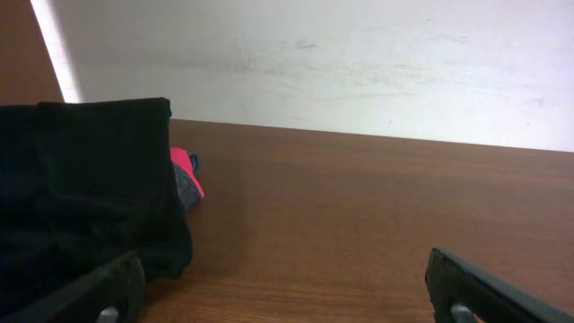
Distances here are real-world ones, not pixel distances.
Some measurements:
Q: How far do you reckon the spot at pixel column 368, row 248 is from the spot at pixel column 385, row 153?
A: 25.7 centimeters.
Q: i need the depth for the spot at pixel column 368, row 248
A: 33.5 centimeters.
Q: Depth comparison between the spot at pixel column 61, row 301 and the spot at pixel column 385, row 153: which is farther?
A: The spot at pixel column 385, row 153.
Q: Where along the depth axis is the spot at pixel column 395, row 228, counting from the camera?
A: 36.8 centimeters.
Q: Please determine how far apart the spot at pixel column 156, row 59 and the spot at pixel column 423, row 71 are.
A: 53.0 centimeters.
